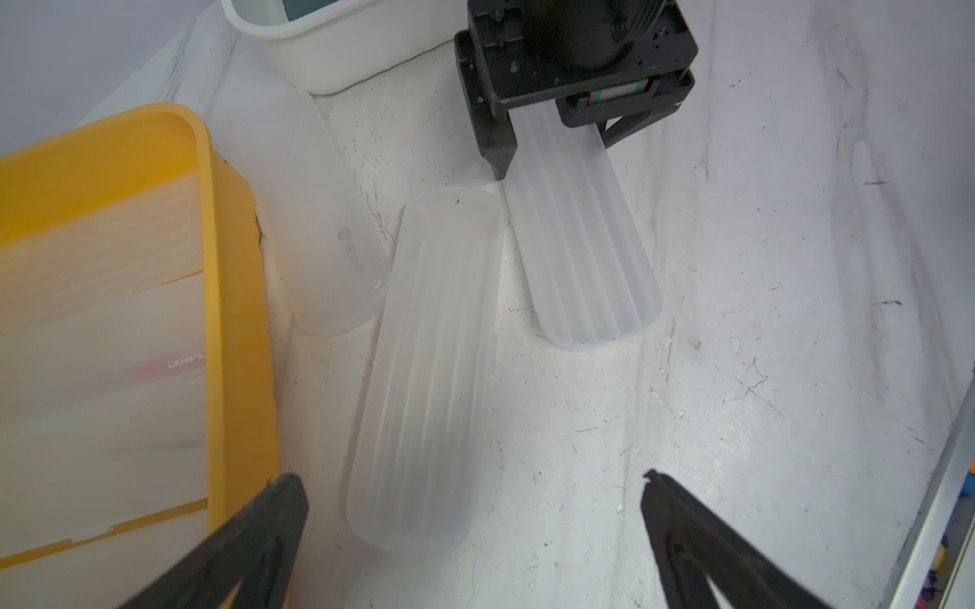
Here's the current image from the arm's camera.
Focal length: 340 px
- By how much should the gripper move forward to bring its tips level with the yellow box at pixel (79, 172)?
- I'd say 20.8 cm.
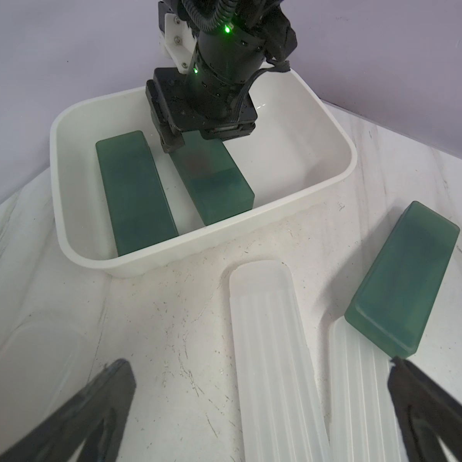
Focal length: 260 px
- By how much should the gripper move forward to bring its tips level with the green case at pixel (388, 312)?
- I'd say 13.5 cm.
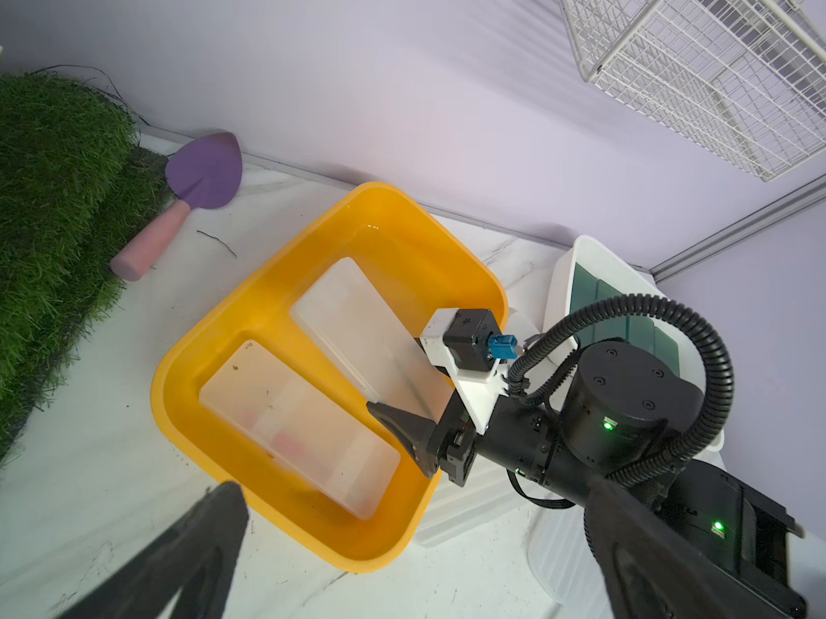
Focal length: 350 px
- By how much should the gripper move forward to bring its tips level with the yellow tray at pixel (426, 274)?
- I'd say 41.1 cm.
